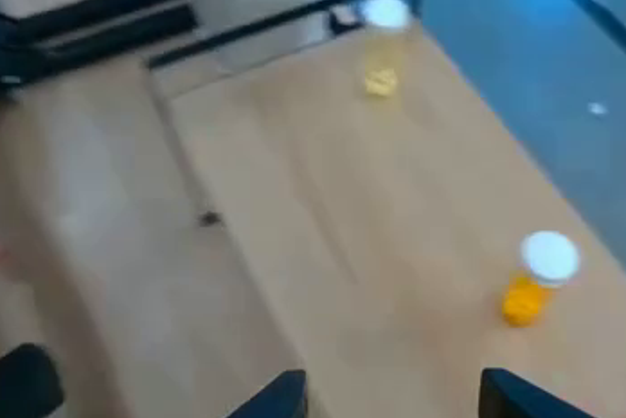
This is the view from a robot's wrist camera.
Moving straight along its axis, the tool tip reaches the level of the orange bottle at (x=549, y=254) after 170 mm.
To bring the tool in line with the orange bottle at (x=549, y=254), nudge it right.
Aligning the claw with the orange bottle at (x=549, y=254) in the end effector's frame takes 85 mm right and 25 mm down.
